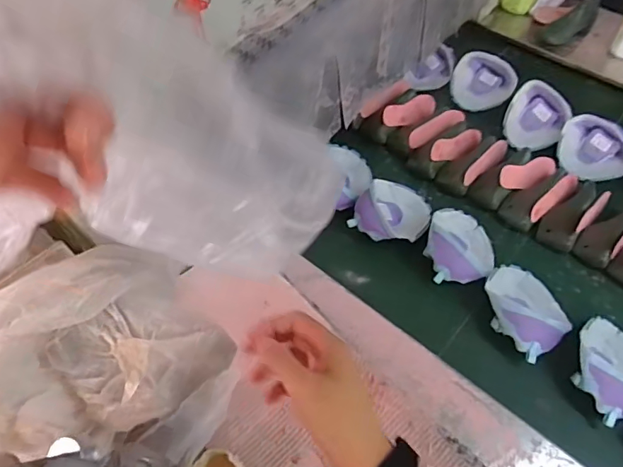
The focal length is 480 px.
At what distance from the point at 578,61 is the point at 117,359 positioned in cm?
126.4

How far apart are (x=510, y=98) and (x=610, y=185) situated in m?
0.267

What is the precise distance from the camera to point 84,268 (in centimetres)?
50.5

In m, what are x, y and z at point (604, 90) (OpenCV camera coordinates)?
(0.668, -0.326, 1.090)

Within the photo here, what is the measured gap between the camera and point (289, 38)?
689mm

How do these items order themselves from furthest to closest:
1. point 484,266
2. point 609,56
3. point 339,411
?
1. point 609,56
2. point 484,266
3. point 339,411

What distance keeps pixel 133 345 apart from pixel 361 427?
0.251 m

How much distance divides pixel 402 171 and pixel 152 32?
593mm

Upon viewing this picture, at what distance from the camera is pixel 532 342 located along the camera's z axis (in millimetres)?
715

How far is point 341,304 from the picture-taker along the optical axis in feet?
2.573

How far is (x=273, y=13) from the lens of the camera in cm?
63.1

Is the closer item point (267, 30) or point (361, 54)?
point (267, 30)

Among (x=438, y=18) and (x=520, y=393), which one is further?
(x=438, y=18)

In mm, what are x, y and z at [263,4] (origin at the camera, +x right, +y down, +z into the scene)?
(-60, -288, 613)

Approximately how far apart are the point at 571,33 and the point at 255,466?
1144 mm

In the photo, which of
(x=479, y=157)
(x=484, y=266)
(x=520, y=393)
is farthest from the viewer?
(x=479, y=157)

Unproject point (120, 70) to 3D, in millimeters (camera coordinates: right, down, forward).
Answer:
(-203, -173, 517)

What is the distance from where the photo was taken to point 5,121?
0.217 meters

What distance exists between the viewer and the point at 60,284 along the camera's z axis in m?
0.488

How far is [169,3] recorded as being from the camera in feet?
1.690

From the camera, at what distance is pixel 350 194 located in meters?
0.906

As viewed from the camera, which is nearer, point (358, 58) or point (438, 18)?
point (358, 58)

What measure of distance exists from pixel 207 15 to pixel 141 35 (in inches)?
3.32
